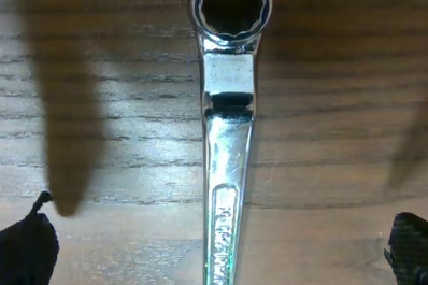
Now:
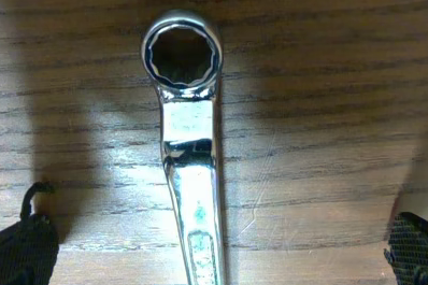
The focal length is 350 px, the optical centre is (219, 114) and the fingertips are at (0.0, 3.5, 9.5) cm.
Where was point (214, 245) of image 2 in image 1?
[237, 201]
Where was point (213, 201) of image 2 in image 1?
[243, 156]
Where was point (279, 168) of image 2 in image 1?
[301, 128]
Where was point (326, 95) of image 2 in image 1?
[357, 58]
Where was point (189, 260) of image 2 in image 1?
[210, 215]
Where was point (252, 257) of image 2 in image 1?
[261, 215]
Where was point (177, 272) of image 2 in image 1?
[188, 227]
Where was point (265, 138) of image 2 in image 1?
[291, 97]
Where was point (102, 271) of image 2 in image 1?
[112, 225]
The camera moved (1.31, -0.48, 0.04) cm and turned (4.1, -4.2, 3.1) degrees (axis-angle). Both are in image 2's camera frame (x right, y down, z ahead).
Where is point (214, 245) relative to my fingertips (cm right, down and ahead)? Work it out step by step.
Same point in image 1: (237, 201)
Lens distortion: small
Without the rotation = (237, 201) rotated by (-4.1, 4.2, -3.1) degrees = (269, 227)
Shift in x = 269 − 214 = 55 px
Pixels from centre = 269 − 219 = 50 px
Depth = (focal length × move right − pixels from centre × move ahead) / shift = (350 × 1.31 − 50 × 0.04) / 55 = (458.5 − 2) / 55 = 456.5 / 55 = 8.3 cm
Right of the camera = (x − centre x) × depth / focal length = (214 − 219) × 8.3 / 350 = -0.1 cm
Down from the camera = (y − centre y) × depth / focal length = (245 − 114) × 8.3 / 350 = 3.1 cm
Offset = (right, down, depth) − fingertips = (-0.1, 3.1, 8.3) − (0.0, 3.5, 9.5) = (-0.1, -0.4, -1.2) cm
If I closed now, would that point be between the fingertips? yes
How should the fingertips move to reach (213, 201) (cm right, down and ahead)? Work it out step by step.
Same point in image 1: (243, 156)
Lens distortion: small
Without the rotation = (243, 156) rotated by (-4.1, 4.2, -3.1) degrees = (272, 180)
Shift in x = 272 − 213 = 59 px
Pixels from centre = 272 − 219 = 53 px
Depth = (focal length × move right − pixels from centre × move ahead) / shift = (350 × 1.31 − 53 × 0.04) / 59 = (458.5 − 2.12) / 59 = 456.38 / 59 = 7.7 cm
Right of the camera = (x − centre x) × depth / focal length = (213 − 219) × 7.7 / 350 = -0.1 cm
Down from the camera = (y − centre y) × depth / focal length = (201 − 114) × 7.7 / 350 = 1.9 cm
Offset = (right, down, depth) − fingertips = (-0.1, 1.9, 7.7) − (0.0, 3.5, 9.5) = (-0.1, -1.6, -1.8) cm
If I closed now, would that point be between the fingertips? no
